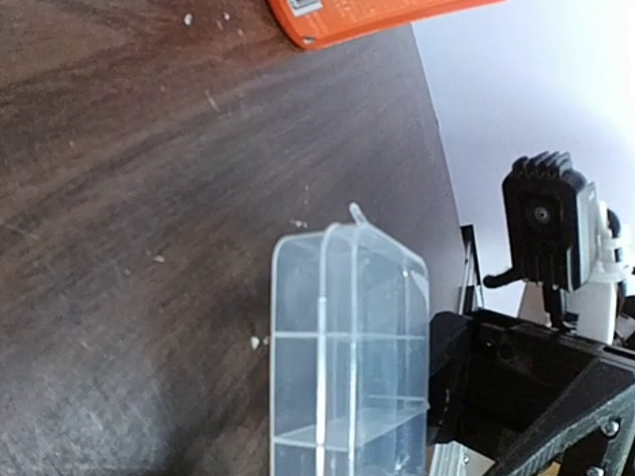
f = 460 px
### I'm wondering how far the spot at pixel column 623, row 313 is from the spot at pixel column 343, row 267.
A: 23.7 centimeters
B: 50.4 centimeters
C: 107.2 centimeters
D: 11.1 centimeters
A

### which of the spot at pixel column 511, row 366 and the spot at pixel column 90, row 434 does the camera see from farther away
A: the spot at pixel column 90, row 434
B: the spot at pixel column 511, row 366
B

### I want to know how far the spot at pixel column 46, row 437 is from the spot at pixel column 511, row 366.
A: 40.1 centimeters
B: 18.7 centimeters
B

